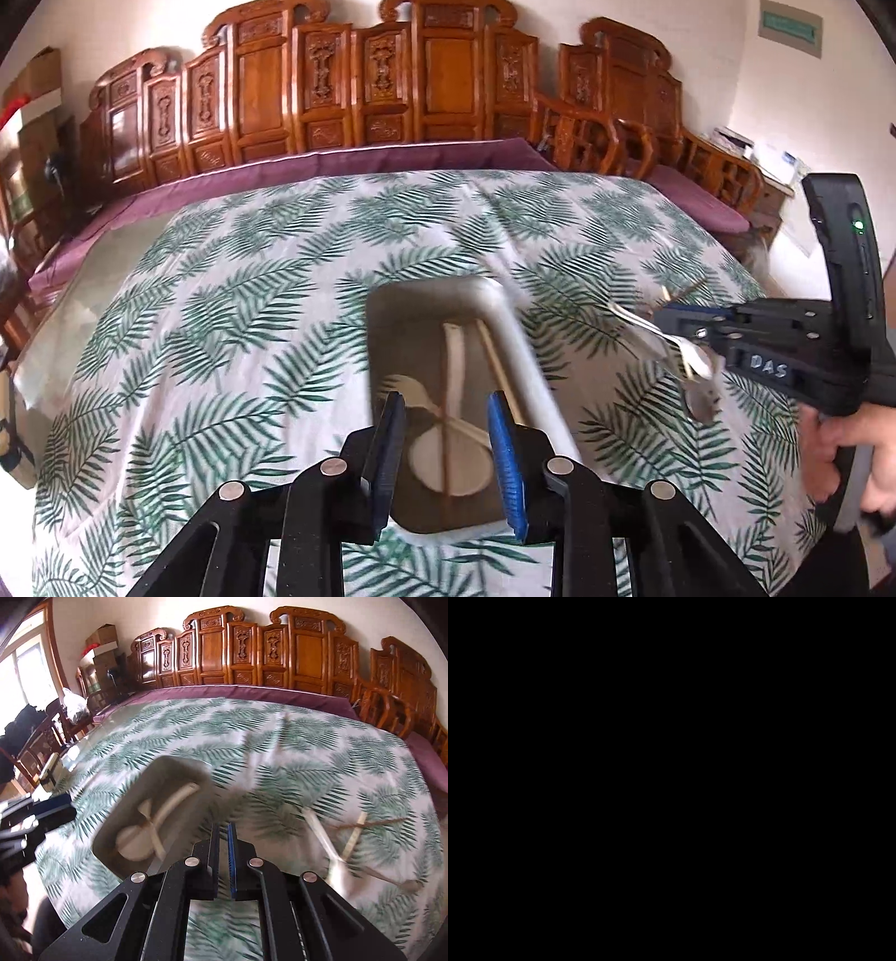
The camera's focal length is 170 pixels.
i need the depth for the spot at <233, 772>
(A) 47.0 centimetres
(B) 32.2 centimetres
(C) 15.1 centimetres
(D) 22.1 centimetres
(B)

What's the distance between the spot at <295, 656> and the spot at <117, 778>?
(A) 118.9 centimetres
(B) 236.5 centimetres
(A)

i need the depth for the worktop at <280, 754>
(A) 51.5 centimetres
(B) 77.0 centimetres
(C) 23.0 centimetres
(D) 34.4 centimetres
(D)

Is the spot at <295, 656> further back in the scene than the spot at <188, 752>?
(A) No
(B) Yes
(B)

